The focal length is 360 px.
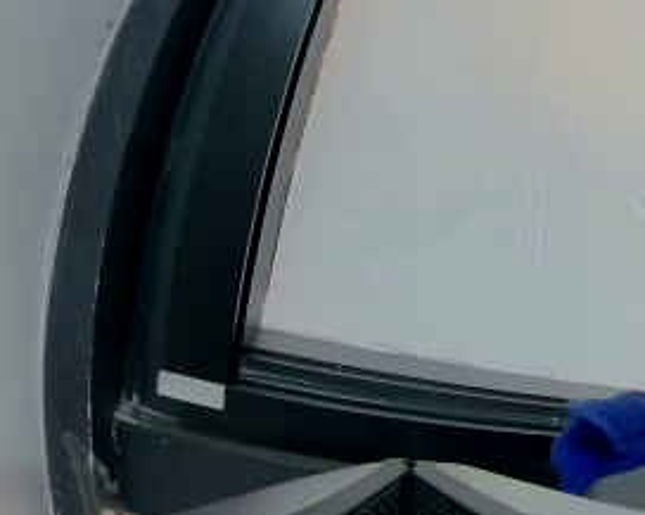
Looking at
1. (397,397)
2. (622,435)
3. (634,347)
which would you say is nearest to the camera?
(622,435)

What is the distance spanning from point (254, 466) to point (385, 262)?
0.15 metres

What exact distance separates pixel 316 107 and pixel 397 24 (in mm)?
93

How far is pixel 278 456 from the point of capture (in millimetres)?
169

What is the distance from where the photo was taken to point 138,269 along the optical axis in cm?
19.1

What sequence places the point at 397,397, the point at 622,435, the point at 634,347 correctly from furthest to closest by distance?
the point at 634,347
the point at 397,397
the point at 622,435

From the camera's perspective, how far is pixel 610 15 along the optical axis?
0.23 metres

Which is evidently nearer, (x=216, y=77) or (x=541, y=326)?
(x=216, y=77)

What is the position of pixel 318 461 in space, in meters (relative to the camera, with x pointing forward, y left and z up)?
(0.165, 0.005, -0.102)

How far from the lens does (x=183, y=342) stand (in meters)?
0.17

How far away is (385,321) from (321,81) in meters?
0.18

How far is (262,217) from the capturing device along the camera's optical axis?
17.1cm

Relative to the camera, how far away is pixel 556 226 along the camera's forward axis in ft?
0.76

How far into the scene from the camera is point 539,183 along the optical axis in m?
0.23

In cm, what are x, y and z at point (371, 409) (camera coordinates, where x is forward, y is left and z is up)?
(16.2, -2.2, -7.3)

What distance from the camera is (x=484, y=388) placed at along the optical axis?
7.06 inches

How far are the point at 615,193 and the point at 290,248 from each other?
259 mm

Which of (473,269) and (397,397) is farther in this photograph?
(473,269)

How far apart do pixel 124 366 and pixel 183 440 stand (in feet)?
0.17

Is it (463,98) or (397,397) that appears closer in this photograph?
(397,397)

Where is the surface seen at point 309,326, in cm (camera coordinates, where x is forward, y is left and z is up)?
(24.8, 1.0, -4.7)

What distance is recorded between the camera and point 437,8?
0.820 ft

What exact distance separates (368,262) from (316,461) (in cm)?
13.3
